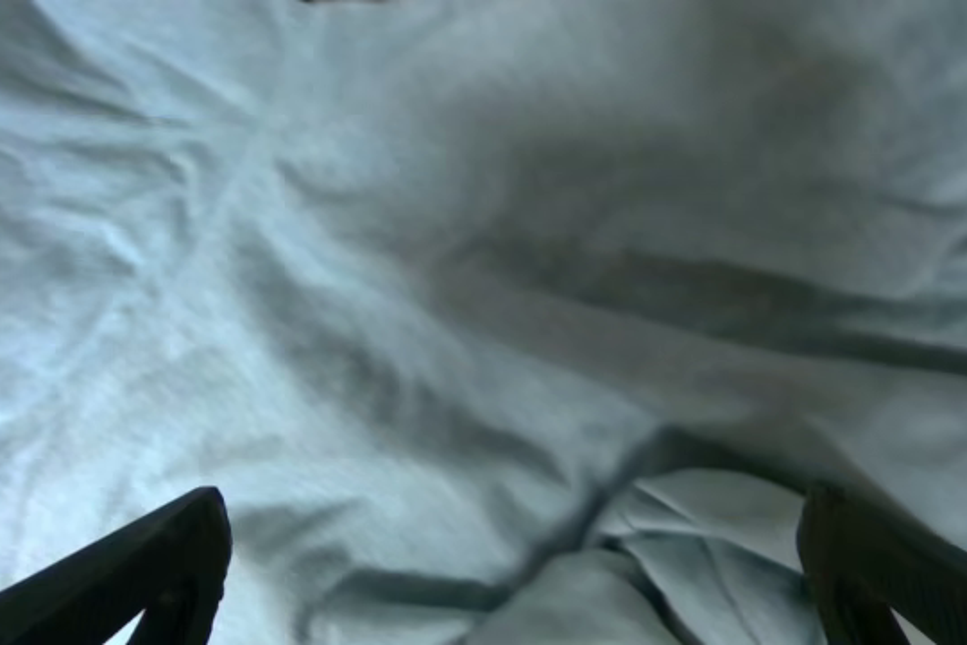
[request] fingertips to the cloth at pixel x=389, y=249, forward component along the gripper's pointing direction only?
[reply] 95 millimeters
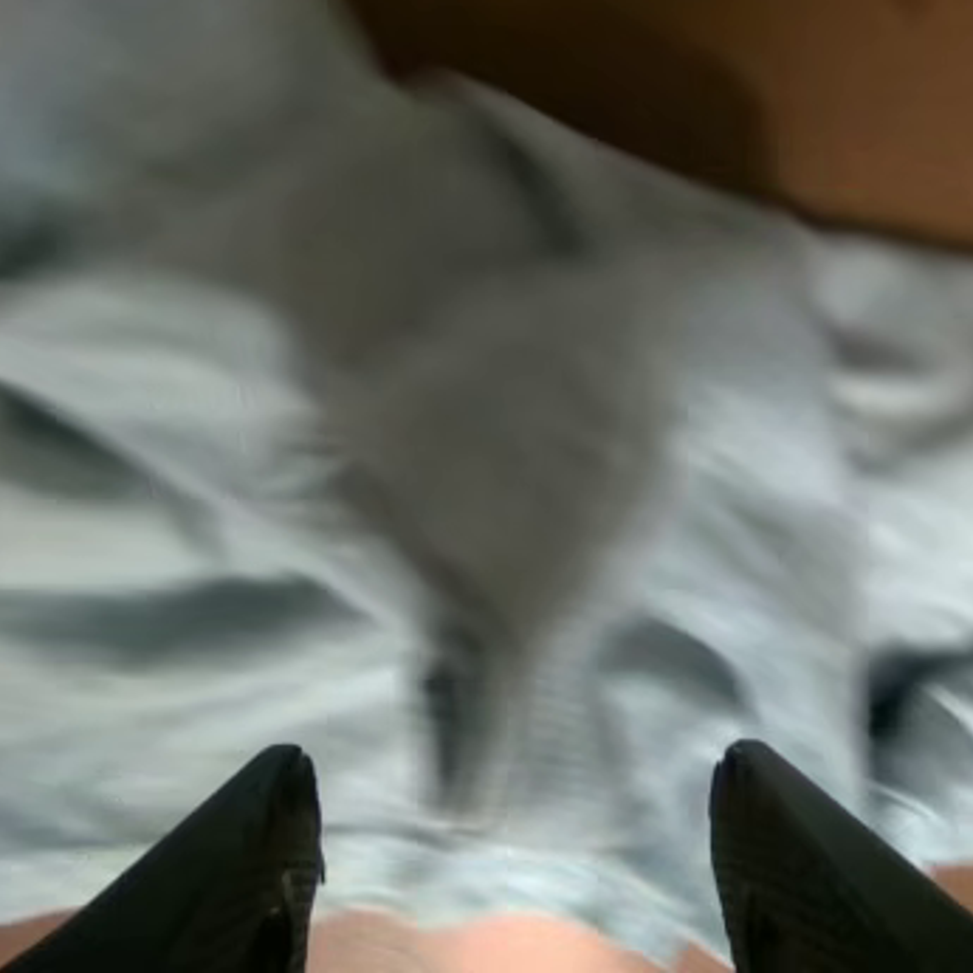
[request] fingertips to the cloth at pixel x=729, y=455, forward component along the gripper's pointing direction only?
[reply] 60 millimeters
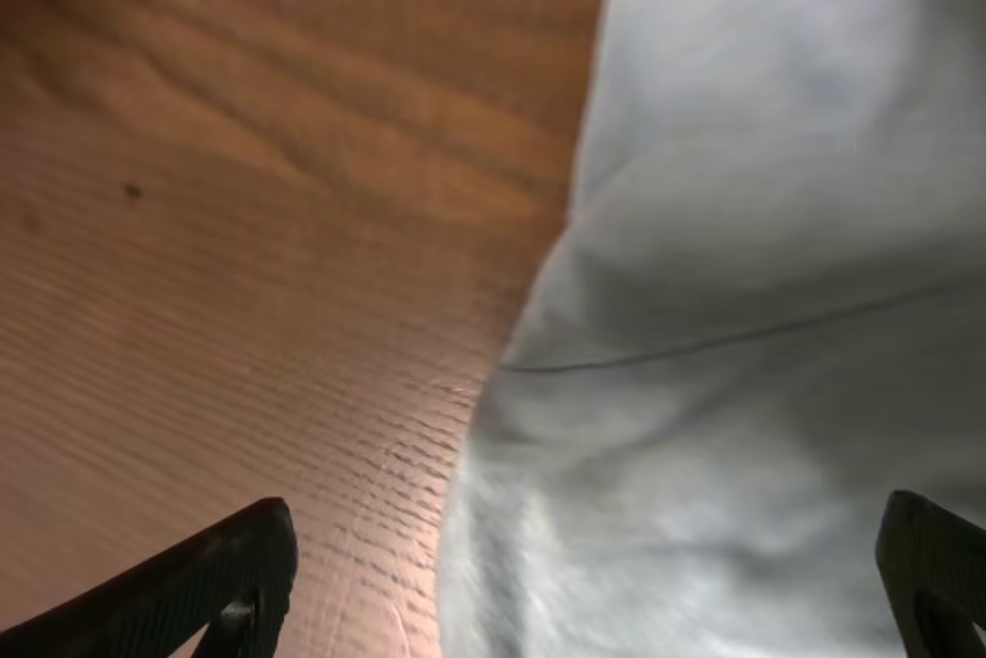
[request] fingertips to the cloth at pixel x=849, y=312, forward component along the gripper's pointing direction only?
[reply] 42 millimeters
